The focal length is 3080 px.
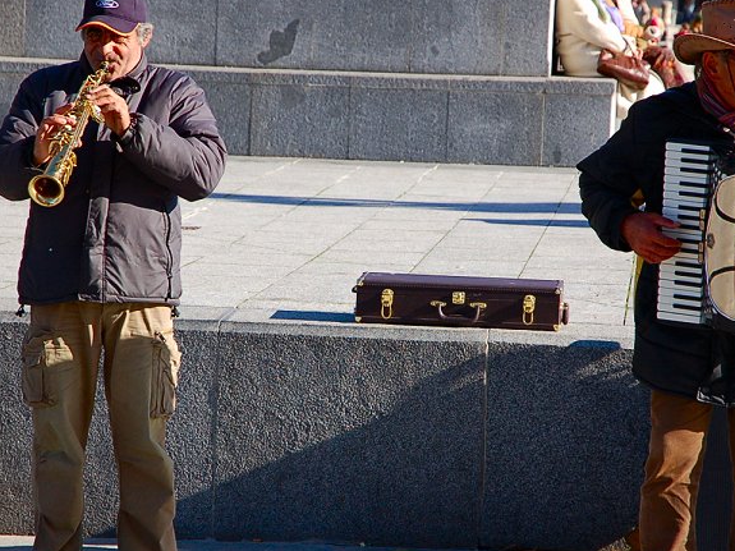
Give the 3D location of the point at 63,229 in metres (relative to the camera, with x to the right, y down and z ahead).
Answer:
(-0.95, -0.14, 9.57)

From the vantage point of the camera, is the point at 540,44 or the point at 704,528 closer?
the point at 704,528

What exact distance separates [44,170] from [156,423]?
1193mm

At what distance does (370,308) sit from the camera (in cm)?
1178

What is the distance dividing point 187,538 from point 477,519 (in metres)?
1.15

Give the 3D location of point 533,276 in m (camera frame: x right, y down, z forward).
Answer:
(0.83, 0.01, 15.40)

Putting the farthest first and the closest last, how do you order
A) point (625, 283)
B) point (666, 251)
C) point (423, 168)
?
1. point (423, 168)
2. point (625, 283)
3. point (666, 251)

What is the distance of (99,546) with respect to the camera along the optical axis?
1193 cm

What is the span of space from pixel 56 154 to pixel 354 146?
18.0 m

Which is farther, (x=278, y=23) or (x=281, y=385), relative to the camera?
(x=278, y=23)

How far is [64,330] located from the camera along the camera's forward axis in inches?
380

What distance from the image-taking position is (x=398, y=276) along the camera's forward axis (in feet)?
39.2

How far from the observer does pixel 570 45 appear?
2748cm

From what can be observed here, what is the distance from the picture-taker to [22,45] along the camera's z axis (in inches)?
1107

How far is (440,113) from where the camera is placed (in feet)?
87.6

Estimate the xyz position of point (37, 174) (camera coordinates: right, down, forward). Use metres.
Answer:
(-0.98, -0.30, 9.13)

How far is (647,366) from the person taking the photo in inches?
368

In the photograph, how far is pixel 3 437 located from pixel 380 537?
1.51 meters

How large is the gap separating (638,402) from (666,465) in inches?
80.8

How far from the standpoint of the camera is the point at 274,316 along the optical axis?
39.5 feet

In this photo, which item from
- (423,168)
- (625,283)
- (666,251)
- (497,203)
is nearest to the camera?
(666,251)

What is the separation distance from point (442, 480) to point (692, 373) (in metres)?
2.63

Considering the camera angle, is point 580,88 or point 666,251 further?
point 580,88
